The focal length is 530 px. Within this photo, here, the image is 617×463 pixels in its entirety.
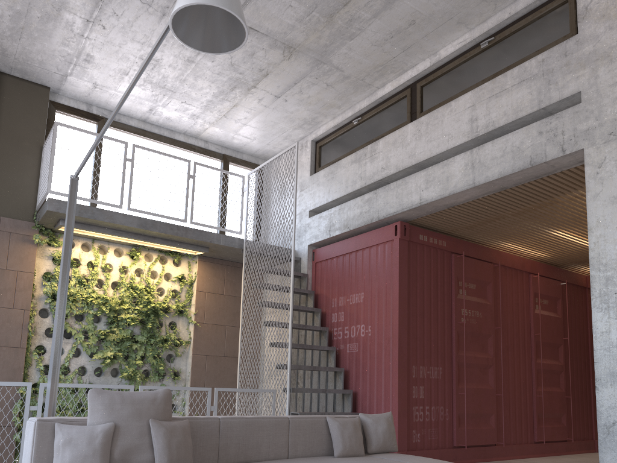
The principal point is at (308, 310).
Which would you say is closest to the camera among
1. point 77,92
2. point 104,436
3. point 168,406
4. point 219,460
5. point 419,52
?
point 104,436

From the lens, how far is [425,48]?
20.9 ft

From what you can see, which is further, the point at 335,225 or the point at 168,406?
the point at 335,225

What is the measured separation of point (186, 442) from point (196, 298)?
5.04 m

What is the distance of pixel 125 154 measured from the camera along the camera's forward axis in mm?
7086

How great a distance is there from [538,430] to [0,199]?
834cm

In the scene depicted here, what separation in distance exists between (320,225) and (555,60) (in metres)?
3.85

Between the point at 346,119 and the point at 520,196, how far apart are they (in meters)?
3.02

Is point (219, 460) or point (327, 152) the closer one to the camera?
point (219, 460)

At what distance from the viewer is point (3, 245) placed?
690 centimetres

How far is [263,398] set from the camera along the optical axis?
6.55m

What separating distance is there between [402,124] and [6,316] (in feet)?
18.7

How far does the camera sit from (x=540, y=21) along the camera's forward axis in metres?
5.41

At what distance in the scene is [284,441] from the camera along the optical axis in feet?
13.9

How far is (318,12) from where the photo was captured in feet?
19.1

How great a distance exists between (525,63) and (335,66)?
2.40 m

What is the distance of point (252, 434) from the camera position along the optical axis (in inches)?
161

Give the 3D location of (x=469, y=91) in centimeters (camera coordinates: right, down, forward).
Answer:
(184, -251, 604)

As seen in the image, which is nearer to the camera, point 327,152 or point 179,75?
point 179,75

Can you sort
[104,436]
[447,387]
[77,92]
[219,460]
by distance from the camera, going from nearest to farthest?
[104,436]
[219,460]
[447,387]
[77,92]

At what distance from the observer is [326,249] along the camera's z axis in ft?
26.3

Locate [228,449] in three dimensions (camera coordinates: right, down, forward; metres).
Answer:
(-0.60, 1.03, 3.94)

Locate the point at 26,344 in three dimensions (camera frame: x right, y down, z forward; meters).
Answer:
(-3.71, 0.44, 6.94)
